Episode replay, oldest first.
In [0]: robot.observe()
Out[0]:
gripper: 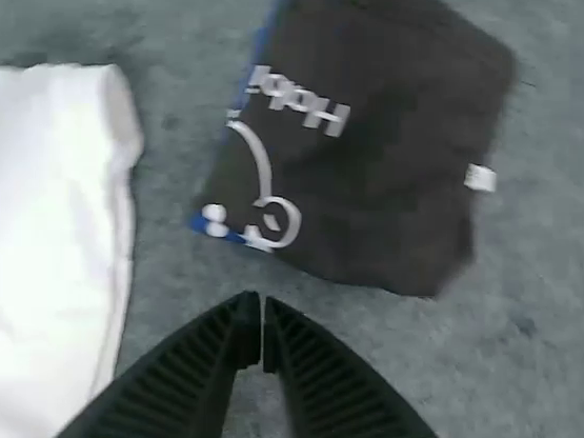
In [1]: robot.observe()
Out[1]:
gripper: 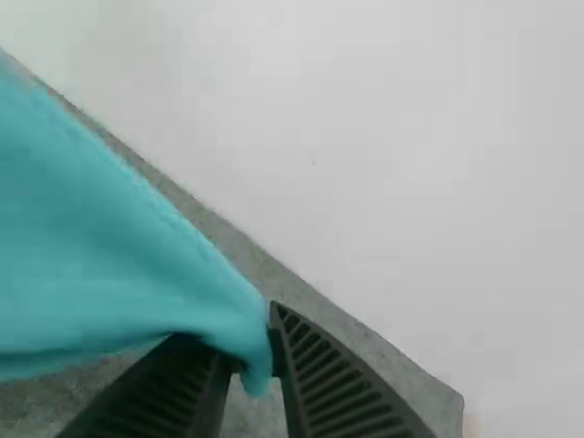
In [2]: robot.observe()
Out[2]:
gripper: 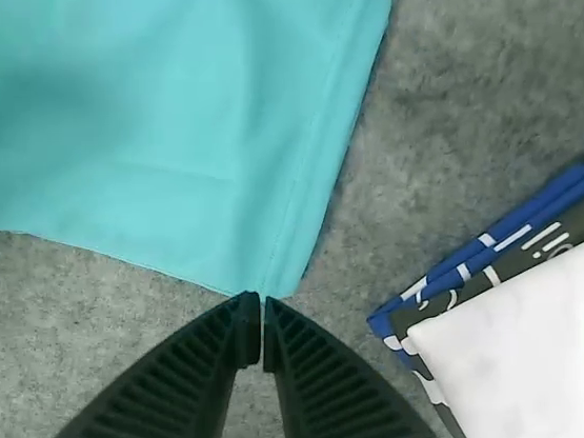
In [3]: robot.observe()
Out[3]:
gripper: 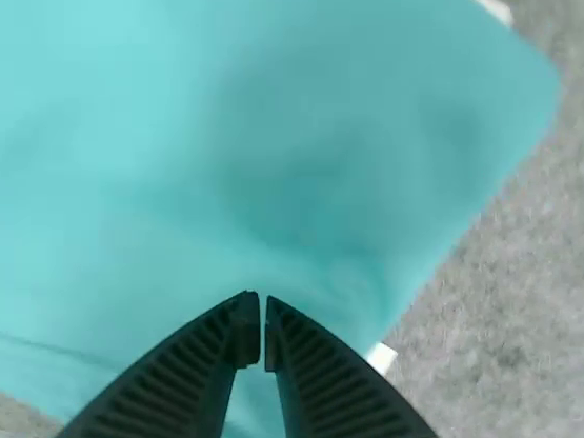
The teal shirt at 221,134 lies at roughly 7 in from the camera.
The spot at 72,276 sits 7 in from the camera.
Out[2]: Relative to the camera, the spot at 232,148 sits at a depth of 9 in.
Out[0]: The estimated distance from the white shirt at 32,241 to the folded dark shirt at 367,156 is 8 in.
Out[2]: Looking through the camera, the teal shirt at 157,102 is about 9 in away.
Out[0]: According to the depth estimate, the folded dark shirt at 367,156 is 10 in from the camera.
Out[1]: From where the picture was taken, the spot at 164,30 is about 17 in away.
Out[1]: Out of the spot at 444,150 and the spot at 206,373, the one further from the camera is the spot at 444,150.
